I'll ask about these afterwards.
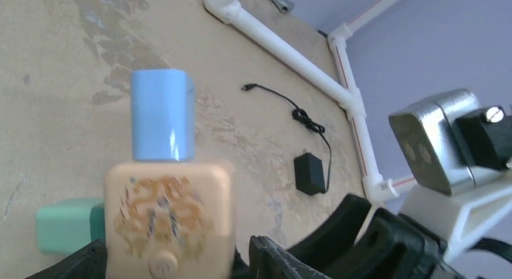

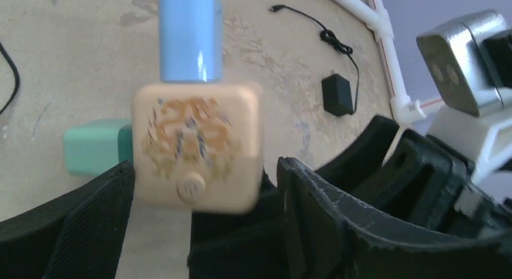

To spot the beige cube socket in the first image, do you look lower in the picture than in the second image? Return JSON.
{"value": "yes"}
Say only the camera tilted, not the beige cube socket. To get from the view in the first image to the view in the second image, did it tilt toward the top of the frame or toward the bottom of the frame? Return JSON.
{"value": "toward the bottom of the frame"}
